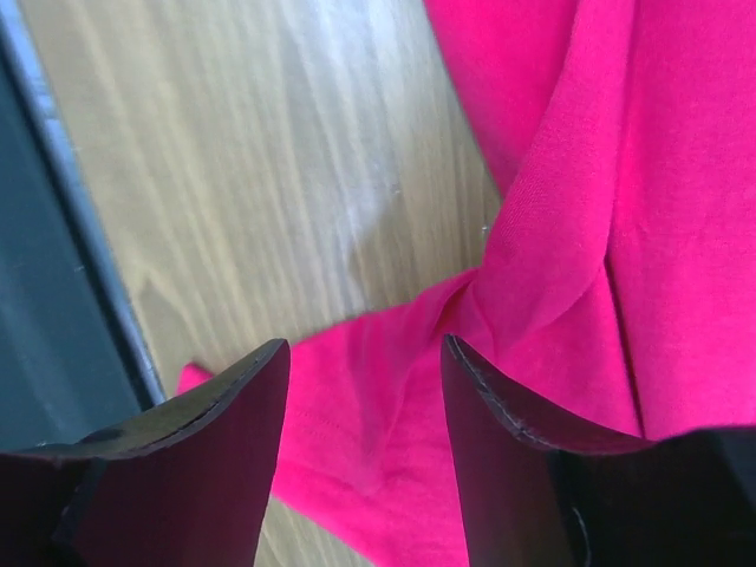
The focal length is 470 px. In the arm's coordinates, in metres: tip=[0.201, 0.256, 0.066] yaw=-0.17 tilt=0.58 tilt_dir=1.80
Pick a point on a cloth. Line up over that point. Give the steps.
Cloth: pixel (610, 298)
Spot straight below the gripper: (389, 307)
Offset right in the picture ≈ 0.077 m
Offset up in the picture ≈ 0.011 m
Picture right, in the arm's axes = (cos(yaw), sin(yaw)) = (cos(-0.17), sin(-0.17)) = (0.986, -0.169)
Picture up, in the arm's axes = (-sin(yaw), cos(yaw)) = (0.169, 0.986)
Move = offset right · picture right + offset up · picture up = 0.077 · (0.986, -0.169) + 0.011 · (0.169, 0.986) = (0.078, -0.002) m
Goal = tip + move = (0.201, 0.256) + (0.078, -0.002) = (0.279, 0.254) m
Length of the move = √(0.078² + (-0.002)²) = 0.078 m
Lined up already (within 0.02 m)? 0.078 ≥ 0.02, so no
